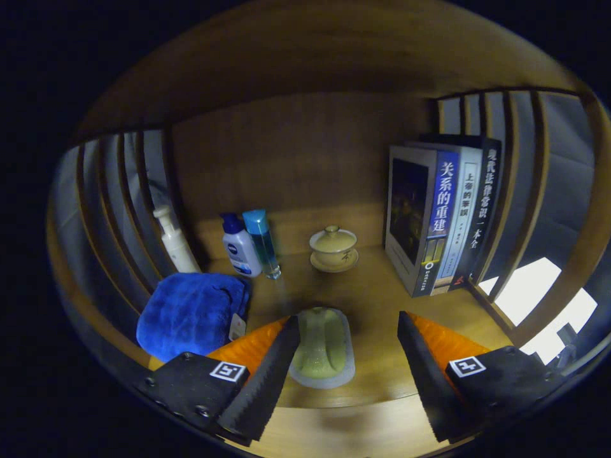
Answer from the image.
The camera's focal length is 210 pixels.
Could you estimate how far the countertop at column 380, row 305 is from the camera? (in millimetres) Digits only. 289
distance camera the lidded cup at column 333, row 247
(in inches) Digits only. 14.2
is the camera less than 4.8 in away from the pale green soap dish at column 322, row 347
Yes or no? No
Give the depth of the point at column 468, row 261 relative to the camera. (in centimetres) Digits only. 24.3
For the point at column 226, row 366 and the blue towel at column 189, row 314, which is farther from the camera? blue towel at column 189, row 314
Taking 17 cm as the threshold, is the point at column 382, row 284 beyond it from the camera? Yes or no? Yes
